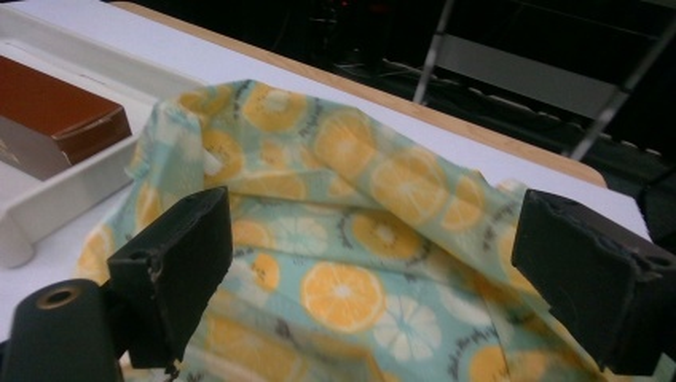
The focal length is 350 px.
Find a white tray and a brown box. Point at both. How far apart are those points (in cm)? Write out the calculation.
White tray: at (40, 204), depth ≈ 19.7 cm
Brown box: at (62, 123), depth ≈ 20.9 cm
Gap across the image ≈ 4.9 cm
Depth gap = 20.9 - 19.7 = 1.2 cm
Total distance = √(gap across the image² + depth gap²) = √(4.9² + 1.2²) = 5.0 cm
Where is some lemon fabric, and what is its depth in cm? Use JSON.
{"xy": [373, 292], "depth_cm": 22.0}
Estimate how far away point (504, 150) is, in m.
0.423
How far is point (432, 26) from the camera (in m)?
1.834
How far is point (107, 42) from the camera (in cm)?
42.9
